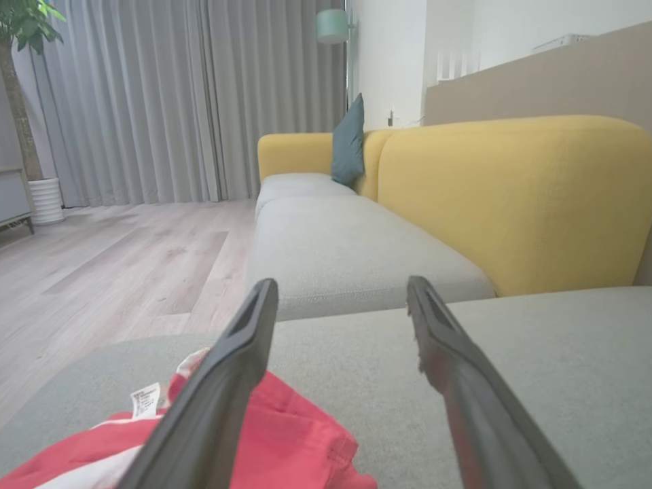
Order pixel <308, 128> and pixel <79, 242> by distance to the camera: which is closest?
Pixel <79, 242>
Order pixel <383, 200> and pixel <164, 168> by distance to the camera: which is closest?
Pixel <383, 200>
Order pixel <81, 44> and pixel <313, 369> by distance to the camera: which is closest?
Pixel <313, 369>
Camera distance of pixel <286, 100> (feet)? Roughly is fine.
12 ft
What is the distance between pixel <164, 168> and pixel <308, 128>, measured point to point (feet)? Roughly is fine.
5 ft
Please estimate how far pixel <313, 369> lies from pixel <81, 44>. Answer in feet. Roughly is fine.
14 ft
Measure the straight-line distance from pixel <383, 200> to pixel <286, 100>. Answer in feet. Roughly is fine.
8 ft
